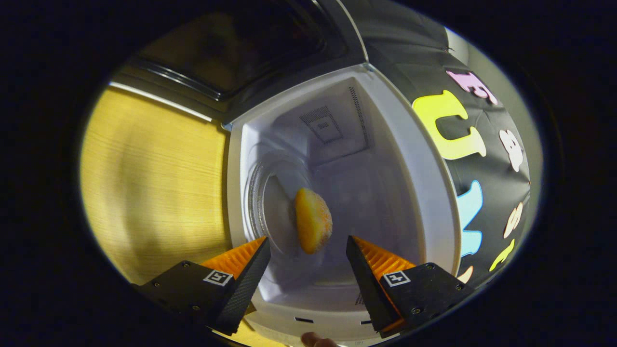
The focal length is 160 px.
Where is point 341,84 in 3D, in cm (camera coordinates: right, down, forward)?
(3.8, -12.7, 15.5)

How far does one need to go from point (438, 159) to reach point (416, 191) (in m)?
0.032

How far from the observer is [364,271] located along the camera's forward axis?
8.8 centimetres

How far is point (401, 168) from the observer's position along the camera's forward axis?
0.341 ft

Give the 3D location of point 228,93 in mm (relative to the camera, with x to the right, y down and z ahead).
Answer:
(-105, -121, 152)

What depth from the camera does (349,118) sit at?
0.237 m

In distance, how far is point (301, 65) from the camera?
0.137 metres

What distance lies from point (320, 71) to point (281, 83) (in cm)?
5.1

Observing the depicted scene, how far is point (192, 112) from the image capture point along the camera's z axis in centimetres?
14.5

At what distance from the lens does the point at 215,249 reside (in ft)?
0.472

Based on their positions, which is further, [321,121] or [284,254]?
[321,121]

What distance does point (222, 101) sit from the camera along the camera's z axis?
158 mm

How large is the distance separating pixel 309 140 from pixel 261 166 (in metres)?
0.134

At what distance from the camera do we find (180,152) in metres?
0.138

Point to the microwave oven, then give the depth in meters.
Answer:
(423, 168), 0.087 meters

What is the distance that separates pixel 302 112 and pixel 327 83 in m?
0.069

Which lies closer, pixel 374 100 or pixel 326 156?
pixel 374 100
